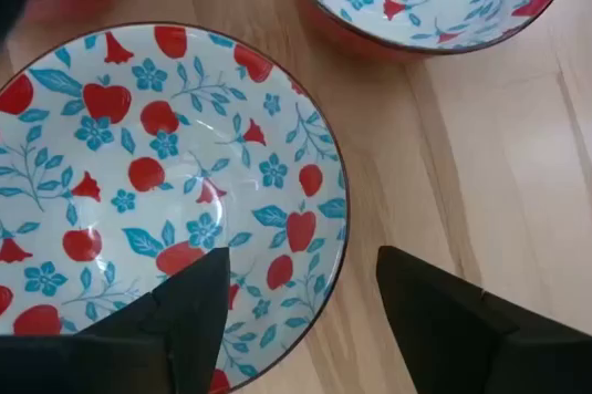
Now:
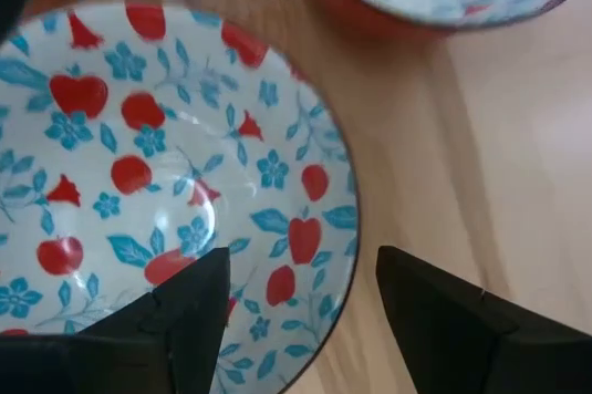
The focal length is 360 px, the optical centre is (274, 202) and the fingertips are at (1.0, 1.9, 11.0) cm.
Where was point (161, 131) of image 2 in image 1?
[174, 136]
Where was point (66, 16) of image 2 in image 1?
[105, 34]
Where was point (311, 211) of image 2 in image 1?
[307, 205]
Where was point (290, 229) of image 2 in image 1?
[288, 222]
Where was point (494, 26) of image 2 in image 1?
[462, 51]
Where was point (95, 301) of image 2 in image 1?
[112, 286]
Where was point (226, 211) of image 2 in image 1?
[230, 208]
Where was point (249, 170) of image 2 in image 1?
[252, 172]
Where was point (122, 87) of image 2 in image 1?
[143, 97]
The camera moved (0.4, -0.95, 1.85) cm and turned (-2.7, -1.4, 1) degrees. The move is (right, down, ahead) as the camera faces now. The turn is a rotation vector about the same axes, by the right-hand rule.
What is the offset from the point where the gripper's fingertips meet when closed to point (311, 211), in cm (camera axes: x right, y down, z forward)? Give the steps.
In image 1: (307, 205)
Lens distortion: small
Without the rotation = (307, 205) rotated by (2.7, 1.4, -1) degrees = (316, 187)
Shift in y = 187 - 211 = -24 px
Pixels from centre = 187 - 202 = -15 px
Depth = (focal length * move down - pixels from centre * move ahead) / shift = (360 * (-0.95) - (-15) * 1.85) / (-24) = (-342 - (-27.75)) / (-24) = -314.25 / (-24) = 13.1 cm
Right of the camera = (x - centre x) * depth / focal length = (311 - 274) * 13.1 / 360 = 1.3 cm
Down from the camera = (y - centre y) * depth / focal length = (211 - 202) * 13.1 / 360 = 0.3 cm
Offset = (right, down, depth) - fingertips = (1.3, 0.3, 13.1) - (1.0, 1.9, 11.0) = (0.3, -1.6, 2.1) cm
Between the fingers? no
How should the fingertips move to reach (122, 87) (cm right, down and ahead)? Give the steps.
In image 1: (143, 97)
Lens distortion: small
Without the rotation = (143, 97) rotated by (2.7, 1.4, -1) degrees = (149, 82)
Shift in x = 149 - 122 = 27 px
Pixels from centre = 149 - 274 = -125 px
Depth = (focal length * move right - pixels from centre * move ahead) / shift = (360 * 0.4 - (-125) * 1.85) / 27 = (144 - (-231.25)) / 27 = 375.25 / 27 = 13.9 cm
Right of the camera = (x - centre x) * depth / focal length = (122 - 274) * 13.9 / 360 = -5.9 cm
Down from the camera = (y - centre y) * depth / focal length = (87 - 202) * 13.9 / 360 = -4.4 cm
Offset = (right, down, depth) - fingertips = (-5.9, -4.4, 13.9) - (1.0, 1.9, 11.0) = (-6.9, -6.3, 2.9) cm
Between the fingers? no
